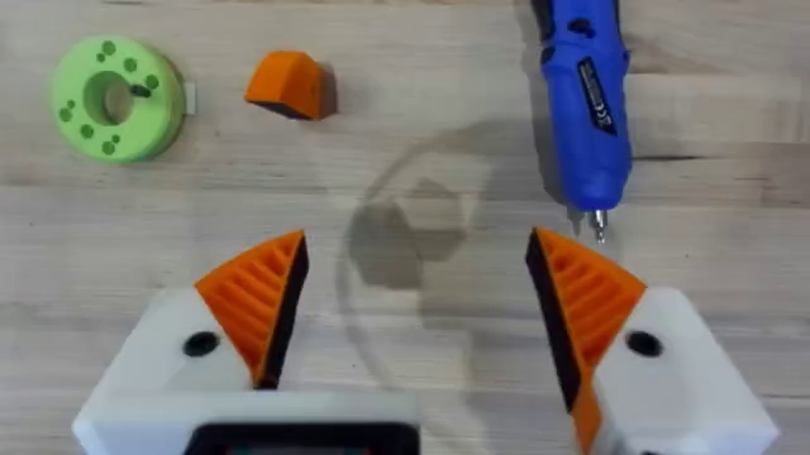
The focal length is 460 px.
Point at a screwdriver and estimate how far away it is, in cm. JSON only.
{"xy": [585, 108], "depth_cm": 28.7}
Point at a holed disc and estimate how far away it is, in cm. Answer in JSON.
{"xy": [117, 97], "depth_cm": 34.3}
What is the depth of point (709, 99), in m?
0.32
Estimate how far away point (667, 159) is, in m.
0.33
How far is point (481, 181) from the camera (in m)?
0.34
